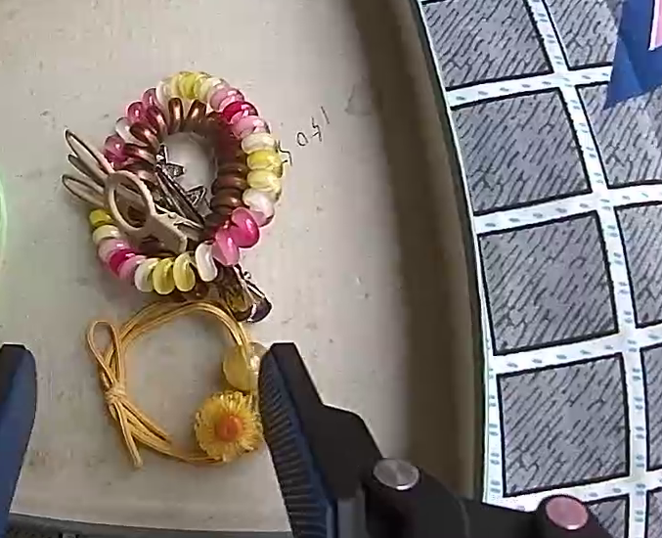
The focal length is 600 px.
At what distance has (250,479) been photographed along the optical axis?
6.40 inches

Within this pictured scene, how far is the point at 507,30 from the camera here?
179 millimetres

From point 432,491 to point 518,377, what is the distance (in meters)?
0.087

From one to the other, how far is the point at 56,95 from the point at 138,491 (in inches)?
5.58

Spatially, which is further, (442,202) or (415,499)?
(442,202)

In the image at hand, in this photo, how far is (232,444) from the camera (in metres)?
0.156

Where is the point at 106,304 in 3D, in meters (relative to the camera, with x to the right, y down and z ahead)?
(-0.069, 0.012, 0.177)

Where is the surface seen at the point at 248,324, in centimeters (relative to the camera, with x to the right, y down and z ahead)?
(-2.3, 1.6, 17.0)

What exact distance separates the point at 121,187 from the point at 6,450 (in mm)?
97

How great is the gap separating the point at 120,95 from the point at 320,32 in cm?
7.2

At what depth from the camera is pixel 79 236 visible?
18.2 cm

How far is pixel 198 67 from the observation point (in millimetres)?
188

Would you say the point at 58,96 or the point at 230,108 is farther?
the point at 58,96

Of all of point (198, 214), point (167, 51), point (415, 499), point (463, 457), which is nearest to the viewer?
point (415, 499)

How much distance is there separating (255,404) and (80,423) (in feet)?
0.194

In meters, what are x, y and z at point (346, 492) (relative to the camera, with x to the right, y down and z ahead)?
(0.004, 0.031, 0.081)

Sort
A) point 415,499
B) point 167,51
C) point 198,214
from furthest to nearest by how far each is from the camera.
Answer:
point 167,51, point 198,214, point 415,499

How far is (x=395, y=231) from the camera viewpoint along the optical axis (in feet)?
0.555

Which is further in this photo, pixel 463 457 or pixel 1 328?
pixel 1 328

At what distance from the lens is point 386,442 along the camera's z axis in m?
0.159

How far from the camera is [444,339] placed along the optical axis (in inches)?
6.32

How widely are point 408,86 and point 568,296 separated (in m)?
0.077

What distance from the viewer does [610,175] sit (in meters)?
0.165
